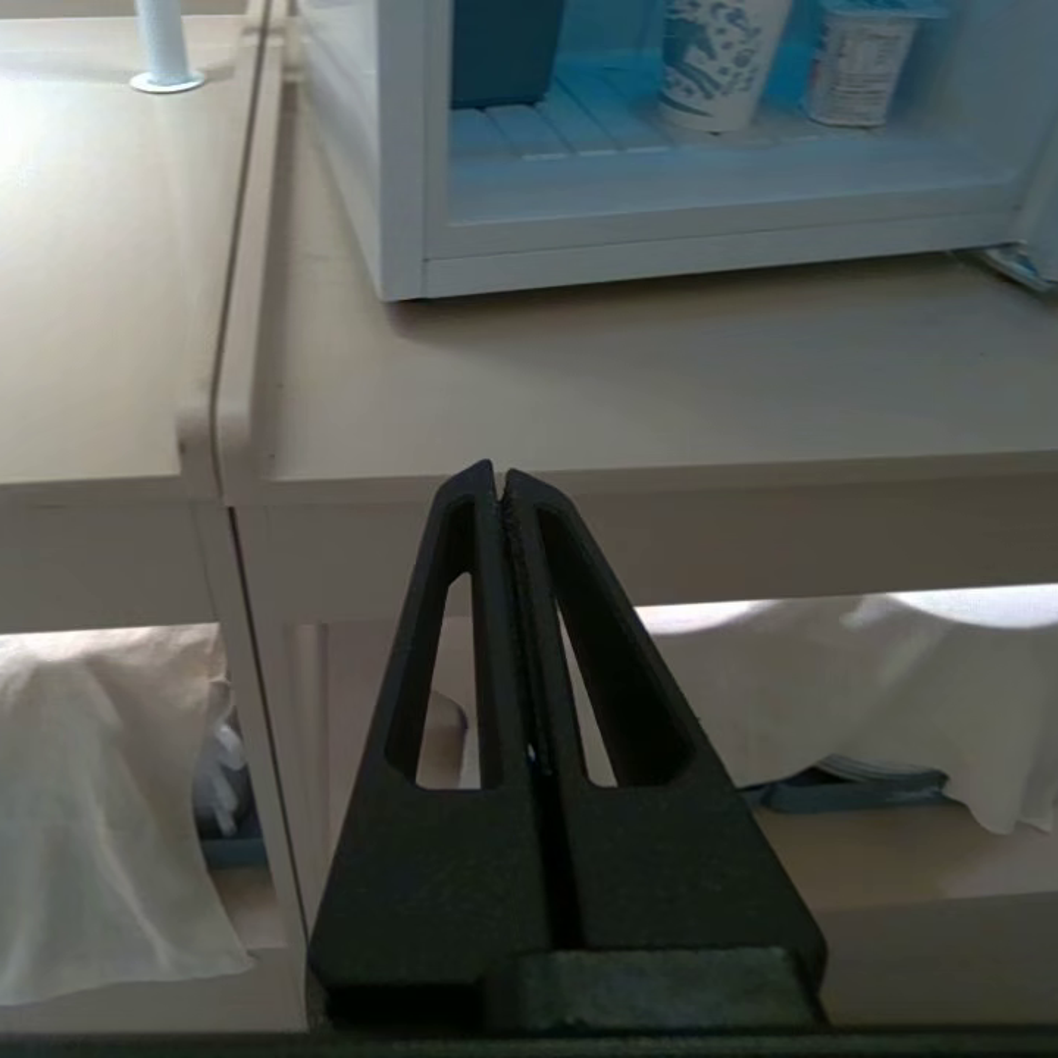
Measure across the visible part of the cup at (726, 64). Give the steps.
True size ≈ 5.5 cm
Edges: (665, 60), (771, 67)
Size in the image = sqrt((771 - 665)^2 + (67 - 60)^2) = 106 px
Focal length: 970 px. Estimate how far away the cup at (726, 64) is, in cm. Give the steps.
Depth = focal length * true size / size in the image = 970 * 5.5 / 106 = 50.3 cm
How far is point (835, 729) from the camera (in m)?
0.729
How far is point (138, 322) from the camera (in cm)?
48.1
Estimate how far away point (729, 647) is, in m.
0.690
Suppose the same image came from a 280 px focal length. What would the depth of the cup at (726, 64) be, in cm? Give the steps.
Depth = focal length * true size / size in the image = 280 * 5.5 / 106 = 14.5 cm
